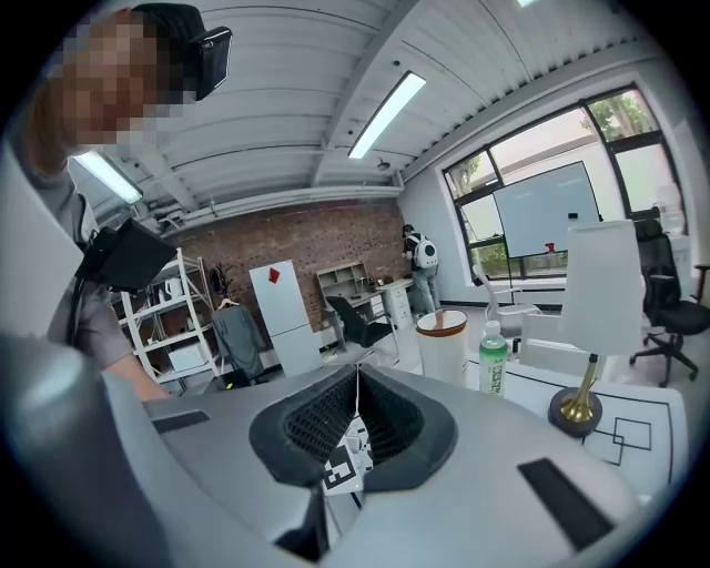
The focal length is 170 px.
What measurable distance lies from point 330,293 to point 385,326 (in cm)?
123.3

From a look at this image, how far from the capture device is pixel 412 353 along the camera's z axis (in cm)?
200.9

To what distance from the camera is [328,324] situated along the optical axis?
2.82 m

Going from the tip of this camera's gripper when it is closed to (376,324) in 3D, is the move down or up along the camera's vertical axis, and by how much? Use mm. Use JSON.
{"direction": "down", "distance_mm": 432}

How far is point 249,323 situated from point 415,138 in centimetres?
357.0

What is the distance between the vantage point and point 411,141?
211.1 cm

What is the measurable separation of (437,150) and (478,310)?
2.84 meters

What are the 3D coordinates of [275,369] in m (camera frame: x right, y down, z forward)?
(-1.267, 1.362, 2.363)

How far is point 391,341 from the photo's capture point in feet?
7.99

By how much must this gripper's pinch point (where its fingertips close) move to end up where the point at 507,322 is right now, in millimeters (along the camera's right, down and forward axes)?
(1109, 220, 848)

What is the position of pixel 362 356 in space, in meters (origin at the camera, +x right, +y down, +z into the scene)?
(0.097, 1.005, 2.230)

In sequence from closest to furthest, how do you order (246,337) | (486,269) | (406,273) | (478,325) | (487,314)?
(487,314) → (246,337) → (478,325) → (486,269) → (406,273)

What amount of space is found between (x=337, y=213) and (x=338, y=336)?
2.20 metres

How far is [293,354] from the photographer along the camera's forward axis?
1989mm

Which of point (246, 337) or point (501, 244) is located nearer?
point (246, 337)

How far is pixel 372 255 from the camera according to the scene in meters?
3.24

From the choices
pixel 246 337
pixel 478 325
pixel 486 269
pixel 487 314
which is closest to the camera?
pixel 487 314

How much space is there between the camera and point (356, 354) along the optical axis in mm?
2318

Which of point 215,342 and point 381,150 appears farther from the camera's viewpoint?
point 381,150

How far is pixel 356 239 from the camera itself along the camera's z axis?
3.12m

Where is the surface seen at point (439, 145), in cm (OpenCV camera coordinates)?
(142.1, -233.3, 216.7)

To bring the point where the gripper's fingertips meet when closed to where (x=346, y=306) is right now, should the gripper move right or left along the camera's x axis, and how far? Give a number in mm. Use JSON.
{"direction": "left", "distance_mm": 80}

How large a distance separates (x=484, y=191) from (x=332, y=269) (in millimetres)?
2900

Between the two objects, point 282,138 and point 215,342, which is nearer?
point 282,138

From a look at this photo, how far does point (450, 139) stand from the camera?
195.8 cm

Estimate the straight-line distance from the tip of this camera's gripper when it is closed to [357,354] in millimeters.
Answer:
2404

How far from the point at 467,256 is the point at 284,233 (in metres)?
3.31
